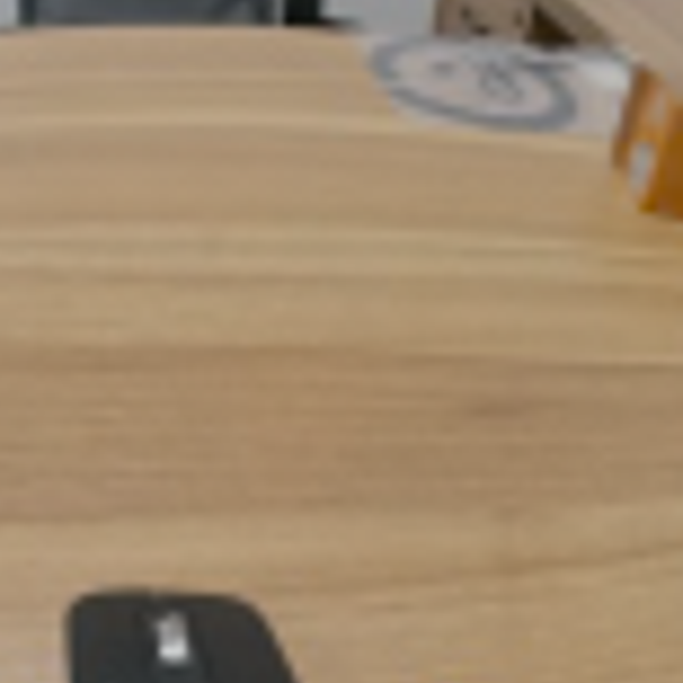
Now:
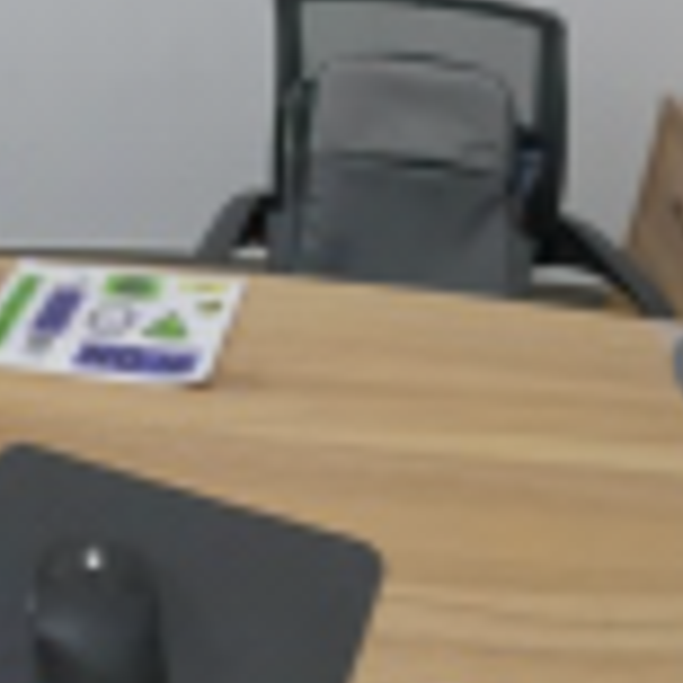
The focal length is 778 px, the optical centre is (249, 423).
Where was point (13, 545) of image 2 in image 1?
out of view
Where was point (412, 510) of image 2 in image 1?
[4, 172]
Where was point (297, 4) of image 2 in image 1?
out of view
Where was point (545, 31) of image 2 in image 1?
out of view
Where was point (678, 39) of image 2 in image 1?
out of view
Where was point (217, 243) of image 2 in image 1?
out of view
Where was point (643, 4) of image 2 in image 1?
out of view
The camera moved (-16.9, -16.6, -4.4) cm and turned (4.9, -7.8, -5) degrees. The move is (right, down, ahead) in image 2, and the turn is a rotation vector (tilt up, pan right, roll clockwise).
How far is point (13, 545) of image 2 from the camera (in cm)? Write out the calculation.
Same point in image 1: out of view, so can't triangulate
Depth by eye ≈ 44.3 cm
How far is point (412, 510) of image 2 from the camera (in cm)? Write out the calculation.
Same point in image 1: (4, 172)
Lens distortion: too large to triangulate
Depth by eye ≈ 47.2 cm
